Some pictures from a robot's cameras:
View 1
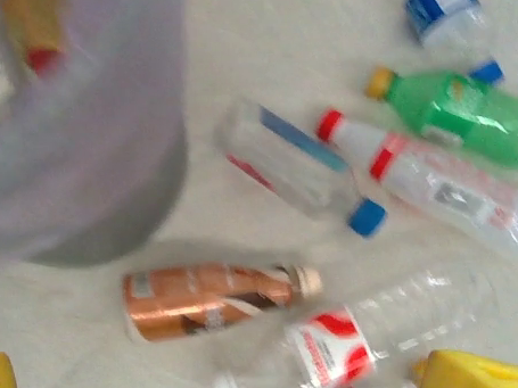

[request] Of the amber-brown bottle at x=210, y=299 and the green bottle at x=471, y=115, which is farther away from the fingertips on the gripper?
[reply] The green bottle.
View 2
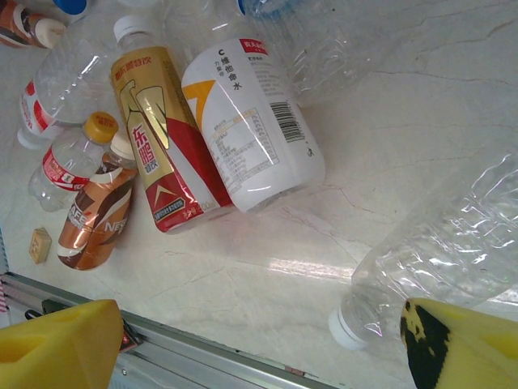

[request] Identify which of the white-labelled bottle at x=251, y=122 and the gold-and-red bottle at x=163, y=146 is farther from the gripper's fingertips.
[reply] The gold-and-red bottle.
